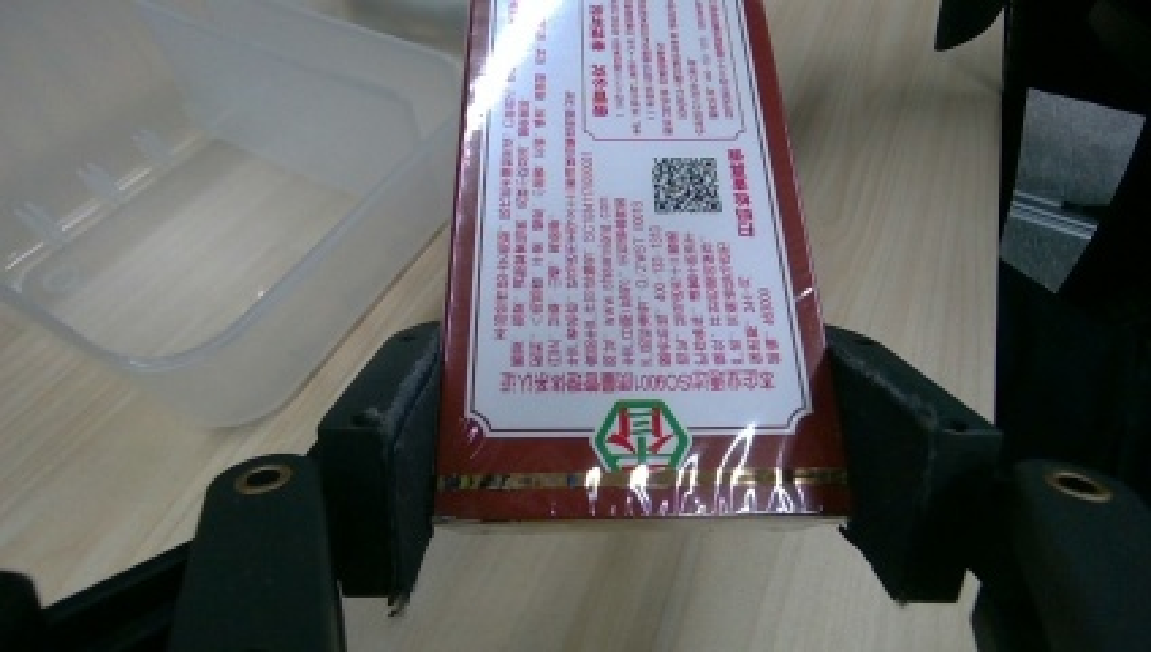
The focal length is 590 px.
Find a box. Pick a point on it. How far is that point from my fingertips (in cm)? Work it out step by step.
Where the fingertips would meet: at (625, 365), depth ≈ 11.4 cm
Box: at (642, 400), depth ≈ 8.6 cm
Forward = object depth − fingertip depth = 8.6 − 11.4 = -2.8 cm
Right of the fingertips ≈ 0.0 cm
Down from the fingertips ≈ 0.3 cm
Total distance = √(forward² + right² + down²) = √((-2.8)² + 0.0² + 0.3²) = 2.8 cm
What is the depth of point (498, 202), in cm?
9.7
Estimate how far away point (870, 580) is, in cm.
17.1
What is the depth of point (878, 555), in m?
0.076
